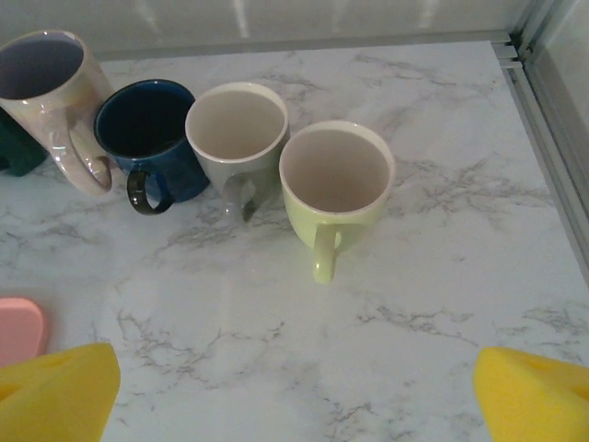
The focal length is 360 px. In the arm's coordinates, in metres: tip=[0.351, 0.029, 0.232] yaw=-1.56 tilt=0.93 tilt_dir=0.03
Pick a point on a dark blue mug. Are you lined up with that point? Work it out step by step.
Dark blue mug: pixel (140, 122)
Going straight down, the gripper lands at: (307, 401)
Offset right in the image ≈ -0.157 m
Offset up in the image ≈ 0.240 m
Image right, in the arm's axes = (cos(yaw), sin(yaw)) = (cos(-1.56), sin(-1.56)) = (0.011, -1.000)
Image up, in the arm's axes = (-sin(yaw), cos(yaw)) = (1.000, 0.011)
Move = offset right × image right + offset up × image up = -0.157 × (0.011, -1.000) + 0.240 × (1.000, 0.011) = (0.238, 0.160) m
New position = tip + move = (0.351, 0.029) + (0.238, 0.160) = (0.589, 0.189) m
Distance to move = √(0.238² + 0.160²) = 0.287 m
Lined up (within 0.02 m)? 0.287 ≥ 0.02, so no
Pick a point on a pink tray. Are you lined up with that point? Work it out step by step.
Pink tray: pixel (23, 321)
Going straight down, the gripper lands at: (307, 401)
Offset right in the image ≈ -0.249 m
Offset up in the image ≈ 0.061 m
Image right, in the arm's axes = (cos(yaw), sin(yaw)) = (cos(-1.56), sin(-1.56)) = (0.011, -1.000)
Image up, in the arm's axes = (-sin(yaw), cos(yaw)) = (1.000, 0.011)
Move = offset right × image right + offset up × image up = -0.249 × (0.011, -1.000) + 0.061 × (1.000, 0.011) = (0.058, 0.250) m
New position = tip + move = (0.351, 0.029) + (0.058, 0.250) = (0.409, 0.279) m
Distance to move = √(0.058² + 0.250²) = 0.257 m
Lined up (within 0.02 m)? 0.257 ≥ 0.02, so no
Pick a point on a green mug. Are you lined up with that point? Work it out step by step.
Green mug: pixel (23, 154)
Going straight down, the gripper lands at: (307, 401)
Offset right in the image ≈ -0.286 m
Offset up in the image ≈ 0.223 m
Image right, in the arm's axes = (cos(yaw), sin(yaw)) = (cos(-1.56), sin(-1.56)) = (0.011, -1.000)
Image up, in the arm's axes = (-sin(yaw), cos(yaw)) = (1.000, 0.011)
Move = offset right × image right + offset up × image up = -0.286 × (0.011, -1.000) + 0.223 × (1.000, 0.011) = (0.220, 0.288) m
New position = tip + move = (0.351, 0.029) + (0.220, 0.288) = (0.571, 0.317) m
Distance to move = √(0.220² + 0.288²) = 0.362 m
Lined up (within 0.02 m)? 0.362 ≥ 0.02, so no
